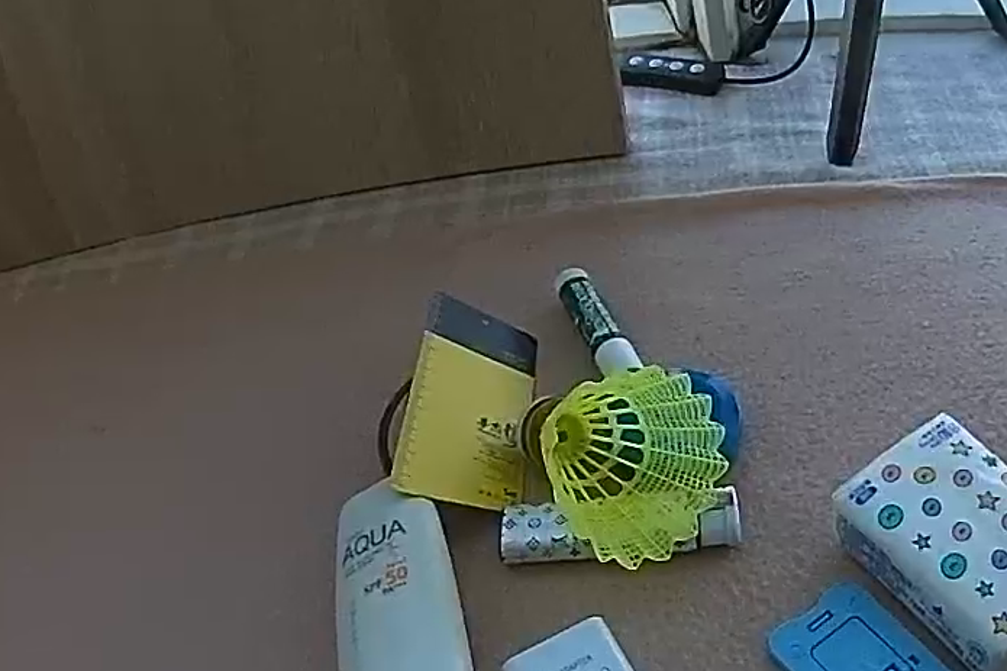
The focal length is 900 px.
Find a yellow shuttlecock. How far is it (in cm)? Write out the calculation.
Position in the image: (629, 447)
Edges: (610, 377), (670, 555)
Size in the image = √((670 - 610)² + (555 - 377)²) = 188 px
Physical size ≈ 6.1 cm
Distance from the camera = focal length · physical size / size in the image = 900 · 6.1 / 188 = 29.2 cm
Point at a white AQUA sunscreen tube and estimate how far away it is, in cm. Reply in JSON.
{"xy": [404, 657], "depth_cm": 26.2}
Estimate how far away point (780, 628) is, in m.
0.272
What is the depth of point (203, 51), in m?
0.446
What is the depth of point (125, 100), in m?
0.469
